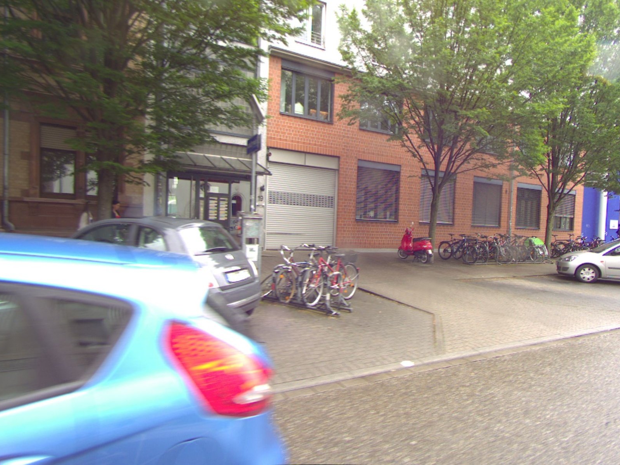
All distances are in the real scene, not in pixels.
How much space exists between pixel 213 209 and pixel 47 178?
26.7 ft

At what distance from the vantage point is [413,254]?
13288 mm

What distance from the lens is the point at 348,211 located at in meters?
16.1

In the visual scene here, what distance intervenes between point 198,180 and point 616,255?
14.4m

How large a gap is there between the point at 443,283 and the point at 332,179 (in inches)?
297

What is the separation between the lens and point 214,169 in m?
12.0

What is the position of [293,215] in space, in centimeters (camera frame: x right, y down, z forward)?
(-66, -66, 1513)

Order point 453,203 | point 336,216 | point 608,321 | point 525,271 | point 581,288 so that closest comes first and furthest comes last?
point 608,321 < point 581,288 < point 525,271 < point 336,216 < point 453,203

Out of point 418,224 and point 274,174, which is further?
point 418,224

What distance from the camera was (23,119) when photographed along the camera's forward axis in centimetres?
1092

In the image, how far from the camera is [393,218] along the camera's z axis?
686 inches

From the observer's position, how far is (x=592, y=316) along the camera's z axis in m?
6.99

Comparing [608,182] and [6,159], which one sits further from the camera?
[608,182]

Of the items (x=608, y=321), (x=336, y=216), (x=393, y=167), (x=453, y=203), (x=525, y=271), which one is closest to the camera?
(x=608, y=321)

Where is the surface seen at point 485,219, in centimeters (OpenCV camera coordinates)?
(954, -66, 2044)

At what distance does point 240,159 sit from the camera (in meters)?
14.1

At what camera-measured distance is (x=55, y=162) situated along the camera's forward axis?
54.0ft

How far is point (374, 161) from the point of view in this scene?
16.6m

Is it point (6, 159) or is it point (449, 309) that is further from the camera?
point (6, 159)

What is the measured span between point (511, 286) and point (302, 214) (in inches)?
318

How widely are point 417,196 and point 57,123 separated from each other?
14.1m

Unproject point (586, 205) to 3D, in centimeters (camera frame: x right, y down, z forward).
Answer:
(1953, -187, 2638)

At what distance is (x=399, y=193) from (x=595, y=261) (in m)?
7.92
